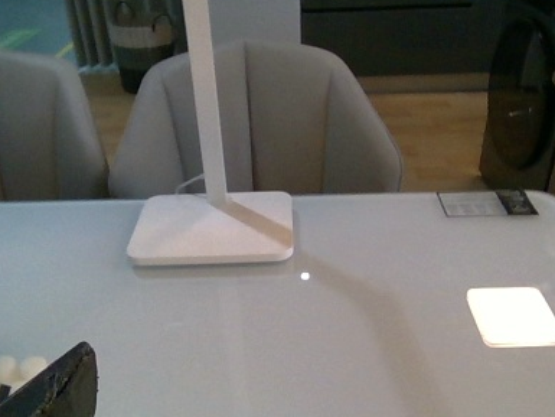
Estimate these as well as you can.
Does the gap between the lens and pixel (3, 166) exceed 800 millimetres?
Yes.
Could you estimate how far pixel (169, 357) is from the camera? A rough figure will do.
610 millimetres.
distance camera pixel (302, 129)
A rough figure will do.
1079 millimetres.
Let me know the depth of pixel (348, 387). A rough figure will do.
565 millimetres.
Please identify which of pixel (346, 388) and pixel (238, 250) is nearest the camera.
Pixel (346, 388).
